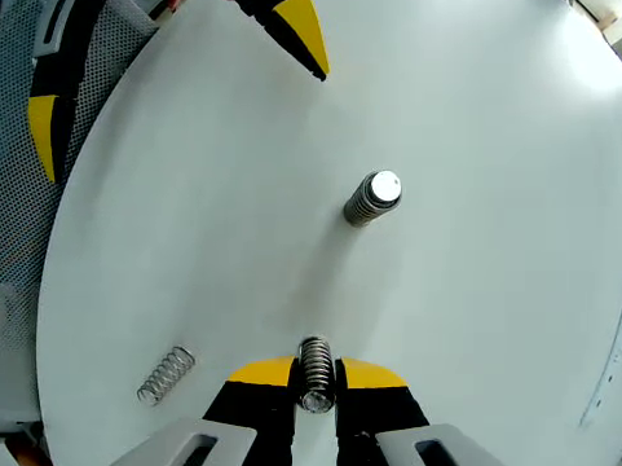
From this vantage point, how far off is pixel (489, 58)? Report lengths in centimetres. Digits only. 16.9
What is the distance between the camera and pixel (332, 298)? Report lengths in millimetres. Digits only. 150
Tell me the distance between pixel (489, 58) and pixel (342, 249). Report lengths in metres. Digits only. 0.217
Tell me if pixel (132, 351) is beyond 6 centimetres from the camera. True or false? True.
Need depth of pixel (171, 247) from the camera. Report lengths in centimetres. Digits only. 15.0
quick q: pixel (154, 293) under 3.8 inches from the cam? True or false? False.
